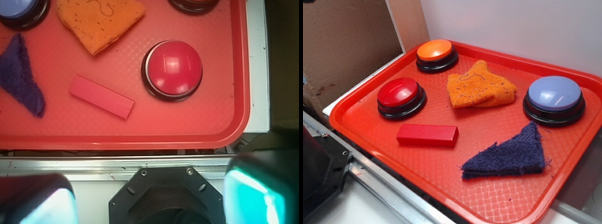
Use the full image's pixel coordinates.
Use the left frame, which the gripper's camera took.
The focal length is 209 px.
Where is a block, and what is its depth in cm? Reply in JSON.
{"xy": [101, 95], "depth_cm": 27.2}
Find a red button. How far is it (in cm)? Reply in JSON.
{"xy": [172, 70], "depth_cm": 25.9}
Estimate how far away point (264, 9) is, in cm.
29.7
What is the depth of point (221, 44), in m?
0.288
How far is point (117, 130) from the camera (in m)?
0.280
